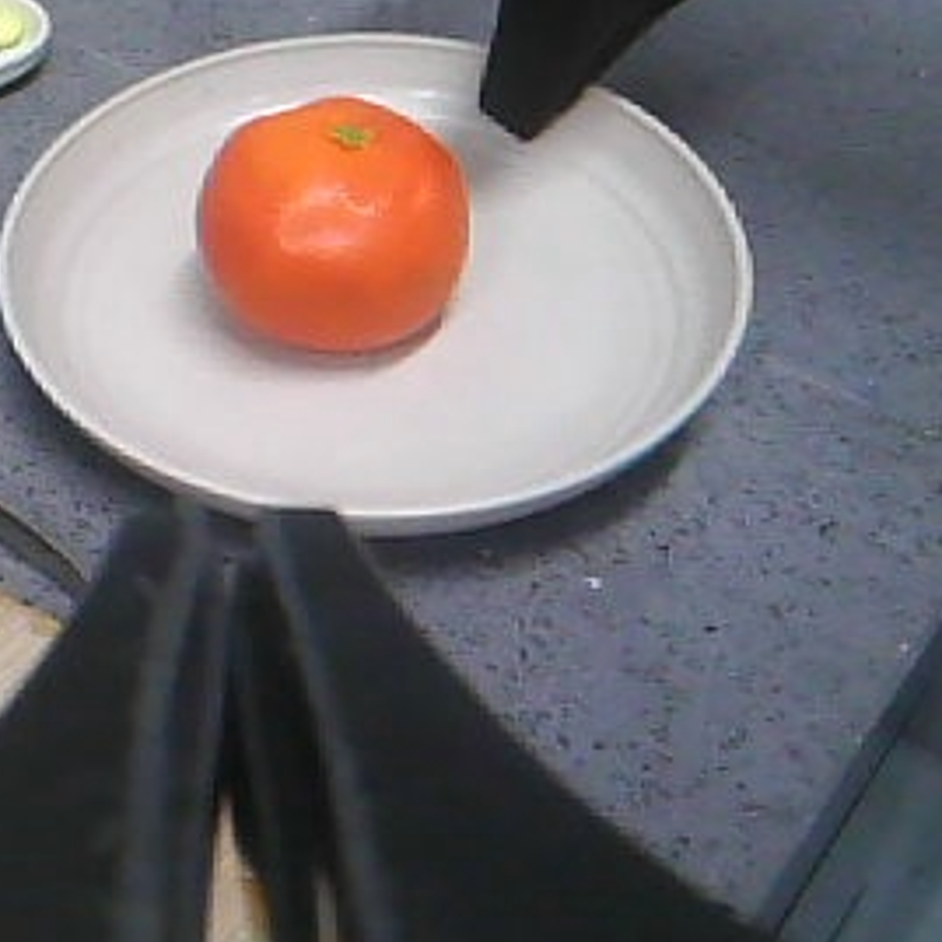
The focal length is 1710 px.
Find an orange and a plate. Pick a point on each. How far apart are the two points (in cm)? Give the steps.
Orange: pixel (337, 211), depth ≈ 43.2 cm
Plate: pixel (593, 320), depth ≈ 48.1 cm
Offset across the image ≈ 8.0 cm
Depth offset = 48.1 - 43.2 = 4.9 cm
Straight-line distance = √(offset across the image² + depth offset²) = √(8.0² + 4.9²) = 9.4 cm
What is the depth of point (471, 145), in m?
0.54
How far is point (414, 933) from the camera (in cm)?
6.8
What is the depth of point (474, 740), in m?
0.09
